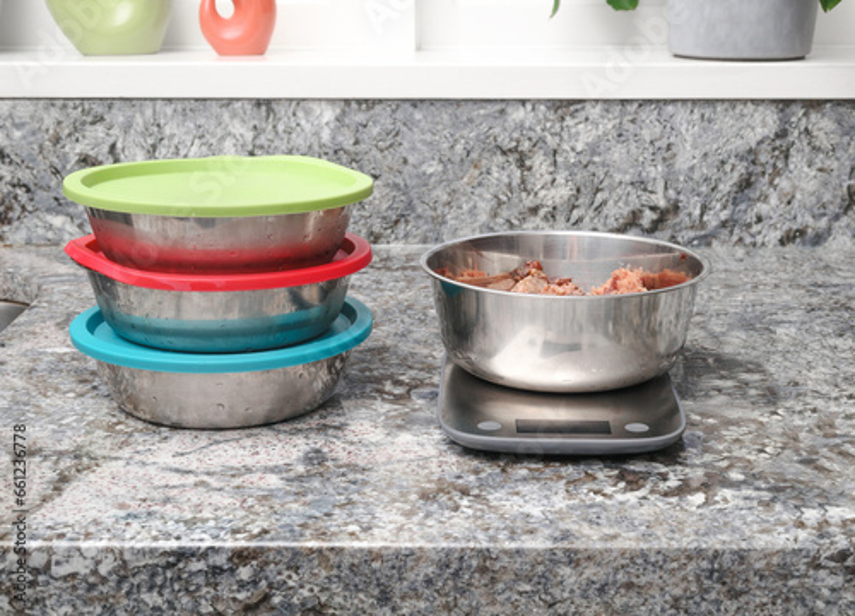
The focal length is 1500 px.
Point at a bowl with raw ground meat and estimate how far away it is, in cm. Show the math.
Position in the image: (565, 307)
Endpoints: (435, 303), (691, 310)
Apparent span = √((691 − 435)² + (310 − 303)²) = 256 px
True span ≈ 17.4 cm
Depth = focal length × true span / apparent span = 1500 × 17.4 / 256 = 102.0 cm
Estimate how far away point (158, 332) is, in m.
0.995
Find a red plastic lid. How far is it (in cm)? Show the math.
Position in the image: (219, 281)
Endpoints: (79, 264), (370, 260)
Apparent span = √((370 − 79)² + (264 − 260)²) = 291 px
True span ≈ 19.6 cm
Depth = focal length × true span / apparent span = 1500 × 19.6 / 291 = 101.0 cm
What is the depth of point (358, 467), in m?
0.967
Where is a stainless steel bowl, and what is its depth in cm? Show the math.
Position in the image: (219, 303)
Endpoints: (96, 300), (342, 300)
Apparent span = 342 − 96 = 246 px
True span ≈ 16.4 cm
Depth = focal length × true span / apparent span = 1500 × 16.4 / 246 = 100.0 cm
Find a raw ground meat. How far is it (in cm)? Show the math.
Position in the image: (566, 286)
Endpoints: (436, 272), (686, 281)
Apparent span = √((686 − 436)² + (281 − 272)²) = 250 px
True span ≈ 18.5 cm
Depth = focal length × true span / apparent span = 1500 × 18.5 / 250 = 111.0 cm
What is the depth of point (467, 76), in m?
1.447
